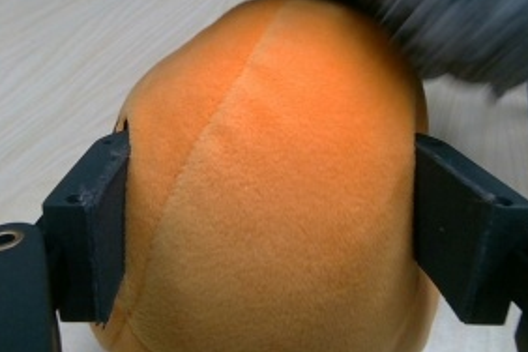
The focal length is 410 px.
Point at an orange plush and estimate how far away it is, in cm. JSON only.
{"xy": [272, 117], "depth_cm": 7.8}
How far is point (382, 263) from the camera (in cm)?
7.9
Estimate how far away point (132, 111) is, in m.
0.092
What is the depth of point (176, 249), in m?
0.075
